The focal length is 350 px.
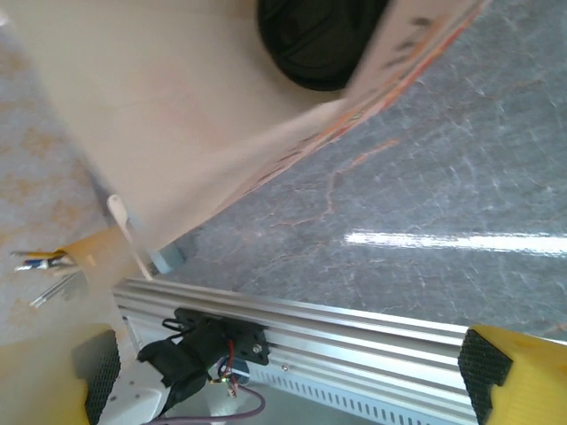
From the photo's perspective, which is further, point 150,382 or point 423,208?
point 150,382

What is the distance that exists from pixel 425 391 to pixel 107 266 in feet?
1.628

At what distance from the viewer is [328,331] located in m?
0.444

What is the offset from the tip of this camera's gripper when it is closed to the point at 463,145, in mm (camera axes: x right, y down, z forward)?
(147, -89, 194)

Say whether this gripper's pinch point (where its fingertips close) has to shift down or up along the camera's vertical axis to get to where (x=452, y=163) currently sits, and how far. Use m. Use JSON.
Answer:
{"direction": "up", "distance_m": 0.075}

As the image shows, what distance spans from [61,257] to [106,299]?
231 millimetres

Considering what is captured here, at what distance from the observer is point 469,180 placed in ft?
0.965

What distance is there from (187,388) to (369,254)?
0.308 m

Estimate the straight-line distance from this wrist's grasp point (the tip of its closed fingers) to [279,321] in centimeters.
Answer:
41.5

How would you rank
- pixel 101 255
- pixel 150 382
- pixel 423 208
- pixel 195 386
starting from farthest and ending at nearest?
1. pixel 101 255
2. pixel 195 386
3. pixel 150 382
4. pixel 423 208

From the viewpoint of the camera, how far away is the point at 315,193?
15.08 inches

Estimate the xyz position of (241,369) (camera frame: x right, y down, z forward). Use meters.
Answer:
(-0.075, 0.265, 0.569)

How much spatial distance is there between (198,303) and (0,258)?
13.86 inches

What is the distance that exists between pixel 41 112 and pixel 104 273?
13.48 inches

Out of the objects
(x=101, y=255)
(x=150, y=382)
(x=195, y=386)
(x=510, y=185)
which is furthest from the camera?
(x=101, y=255)

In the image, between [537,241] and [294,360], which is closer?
[537,241]

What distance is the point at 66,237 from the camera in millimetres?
675

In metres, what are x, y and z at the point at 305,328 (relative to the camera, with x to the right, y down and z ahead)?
(0.024, 0.161, 0.465)

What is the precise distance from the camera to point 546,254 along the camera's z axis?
28.1cm

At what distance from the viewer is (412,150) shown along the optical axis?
1.022 ft

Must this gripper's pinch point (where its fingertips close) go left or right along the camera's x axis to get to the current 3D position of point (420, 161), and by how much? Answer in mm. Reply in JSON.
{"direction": "right", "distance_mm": 120}

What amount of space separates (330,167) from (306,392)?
351 millimetres

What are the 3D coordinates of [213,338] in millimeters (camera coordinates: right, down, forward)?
(-114, 198, 529)

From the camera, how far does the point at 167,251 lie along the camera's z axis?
54.6cm

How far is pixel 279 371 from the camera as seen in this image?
52.9 centimetres

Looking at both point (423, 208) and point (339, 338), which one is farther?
point (339, 338)

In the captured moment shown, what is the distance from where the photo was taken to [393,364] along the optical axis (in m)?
0.404
